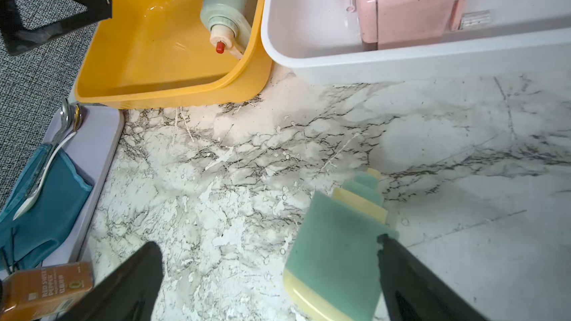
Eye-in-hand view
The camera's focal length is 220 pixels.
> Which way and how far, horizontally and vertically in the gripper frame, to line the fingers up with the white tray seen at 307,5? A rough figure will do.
5 centimetres to the right, then 9 centimetres up.
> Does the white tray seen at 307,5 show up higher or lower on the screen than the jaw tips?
Higher.
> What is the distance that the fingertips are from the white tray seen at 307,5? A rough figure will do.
27 centimetres.
